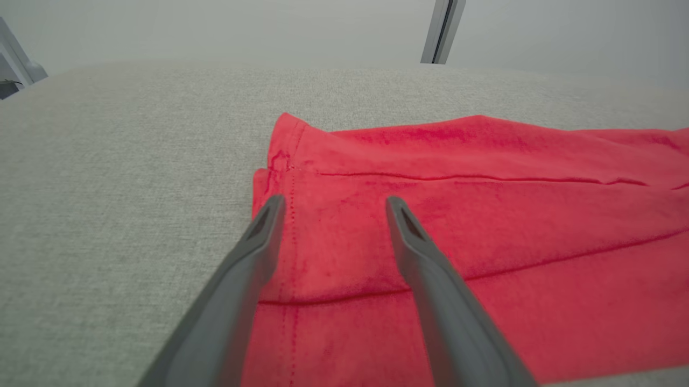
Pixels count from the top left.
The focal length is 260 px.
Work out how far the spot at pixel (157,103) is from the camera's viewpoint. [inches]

The spot at pixel (157,103) sits about 9.1 in away.

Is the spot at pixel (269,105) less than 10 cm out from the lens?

no

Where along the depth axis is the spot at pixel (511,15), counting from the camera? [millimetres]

Looks like 578 mm.

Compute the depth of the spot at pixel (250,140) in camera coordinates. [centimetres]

Depth: 19.3 cm.

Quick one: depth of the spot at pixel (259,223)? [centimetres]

Somewhere near 8.8 cm.

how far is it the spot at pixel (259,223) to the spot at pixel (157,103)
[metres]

Best guess: 0.217 m.

